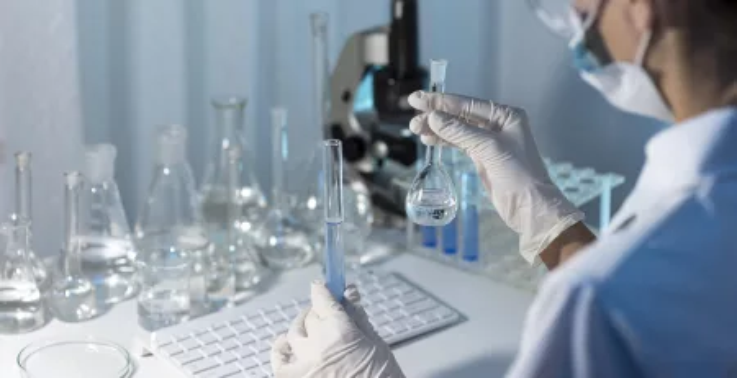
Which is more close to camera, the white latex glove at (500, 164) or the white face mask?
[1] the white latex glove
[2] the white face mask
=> [2] the white face mask
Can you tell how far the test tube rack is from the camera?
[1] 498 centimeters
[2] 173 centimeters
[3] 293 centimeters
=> [2] 173 centimeters
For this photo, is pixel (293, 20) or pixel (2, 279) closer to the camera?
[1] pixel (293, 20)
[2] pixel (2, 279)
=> [2] pixel (2, 279)
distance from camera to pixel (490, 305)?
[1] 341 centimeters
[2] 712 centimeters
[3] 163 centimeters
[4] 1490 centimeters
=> [3] 163 centimeters
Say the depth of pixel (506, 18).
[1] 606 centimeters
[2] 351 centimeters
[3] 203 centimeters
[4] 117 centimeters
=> [3] 203 centimeters
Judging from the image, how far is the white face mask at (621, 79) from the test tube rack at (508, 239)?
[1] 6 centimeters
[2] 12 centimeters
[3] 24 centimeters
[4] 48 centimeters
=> [4] 48 centimeters
